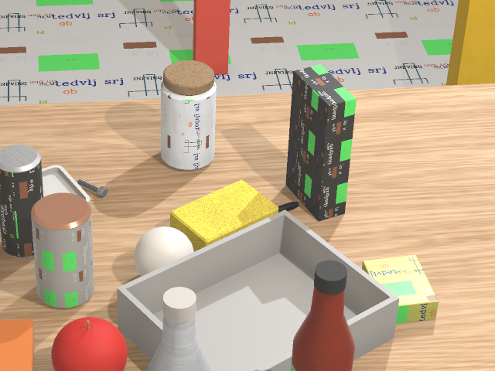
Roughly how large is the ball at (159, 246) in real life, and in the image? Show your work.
Real size ~ 6.4 cm
Endpoints: (134, 258), (184, 235)
Apparent size = sqrt((184 - 134)**2 + (258 - 235)**2) = 55 px
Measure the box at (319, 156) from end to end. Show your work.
Real size ~ 18.7 cm
Endpoints: (315, 218), (325, 70)
Apparent size = sqrt((325 - 315)**2 + (218 - 70)**2) = 148 px
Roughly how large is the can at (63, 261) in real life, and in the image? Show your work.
Real size ~ 13.3 cm
Endpoints: (59, 192), (67, 307)
Apparent size = sqrt((67 - 59)**2 + (307 - 192)**2) = 115 px
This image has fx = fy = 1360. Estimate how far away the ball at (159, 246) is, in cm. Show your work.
Distance from the camera = focal length * real size / apparent size = 1360 * 6.4 / 55 = 158.3 cm
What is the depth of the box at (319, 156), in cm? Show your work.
Distance from the camera = focal length * real size / apparent size = 1360 * 18.7 / 148 = 171.8 cm
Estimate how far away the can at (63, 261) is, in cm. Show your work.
Distance from the camera = focal length * real size / apparent size = 1360 * 13.3 / 115 = 157.3 cm
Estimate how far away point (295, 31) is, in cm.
365.9
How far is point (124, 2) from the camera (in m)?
3.750
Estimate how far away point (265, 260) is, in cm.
162.3
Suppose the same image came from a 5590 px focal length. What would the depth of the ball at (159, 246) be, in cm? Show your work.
Distance from the camera = focal length * real size / apparent size = 5590 * 6.4 / 55 = 650.5 cm
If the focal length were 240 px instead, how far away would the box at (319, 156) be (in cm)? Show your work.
Distance from the camera = focal length * real size / apparent size = 240 * 18.7 / 148 = 30.3 cm
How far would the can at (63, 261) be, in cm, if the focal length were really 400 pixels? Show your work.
Distance from the camera = focal length * real size / apparent size = 400 * 13.3 / 115 = 46.3 cm
